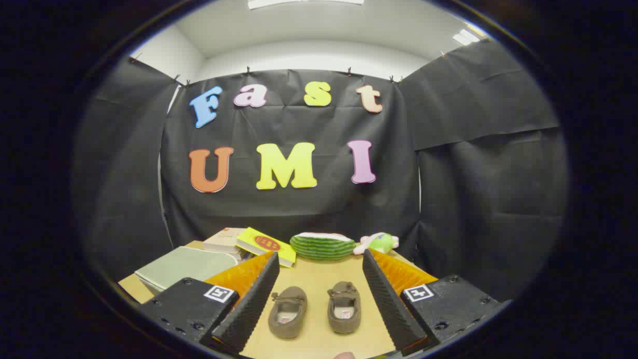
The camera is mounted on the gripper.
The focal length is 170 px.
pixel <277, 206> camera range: 0.92 metres
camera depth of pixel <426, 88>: 0.77 metres
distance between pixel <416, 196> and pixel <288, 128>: 0.95 metres
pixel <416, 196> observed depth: 0.97 metres
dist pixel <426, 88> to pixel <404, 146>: 0.52 metres
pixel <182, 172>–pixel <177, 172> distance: 0.06 metres
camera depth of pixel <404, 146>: 0.98 metres
